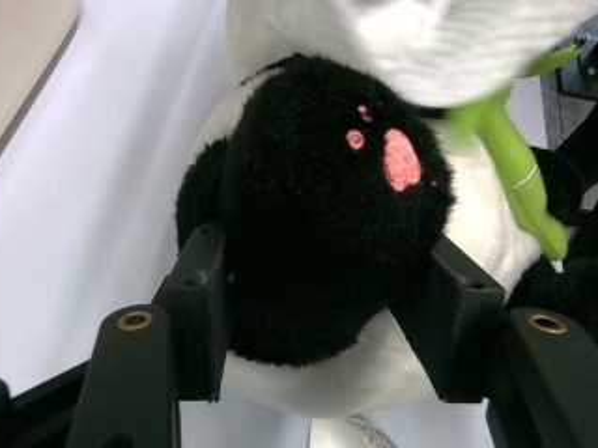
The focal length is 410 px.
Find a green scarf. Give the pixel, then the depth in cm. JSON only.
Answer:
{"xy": [516, 176], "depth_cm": 14.2}

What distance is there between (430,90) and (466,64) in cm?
1.2

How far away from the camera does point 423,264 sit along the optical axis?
3.46 inches

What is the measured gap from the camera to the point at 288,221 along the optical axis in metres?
0.081

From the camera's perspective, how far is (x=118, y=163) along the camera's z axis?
0.235 meters

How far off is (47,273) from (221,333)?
170 mm

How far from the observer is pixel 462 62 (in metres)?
0.118

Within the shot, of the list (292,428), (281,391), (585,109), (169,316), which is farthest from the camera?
(585,109)

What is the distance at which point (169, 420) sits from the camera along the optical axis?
47 millimetres

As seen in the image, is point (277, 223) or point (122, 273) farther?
point (122, 273)

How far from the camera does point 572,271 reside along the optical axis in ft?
0.385

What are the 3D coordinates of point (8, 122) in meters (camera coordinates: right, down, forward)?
(-0.171, -0.060, 0.229)

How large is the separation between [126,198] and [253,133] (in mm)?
171

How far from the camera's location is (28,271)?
0.670 feet

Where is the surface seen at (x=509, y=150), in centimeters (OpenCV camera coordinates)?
(7.1, -2.5, 14.0)

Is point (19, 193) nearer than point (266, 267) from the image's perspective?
No

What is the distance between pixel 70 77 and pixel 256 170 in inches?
9.48

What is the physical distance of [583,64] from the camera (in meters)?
1.187
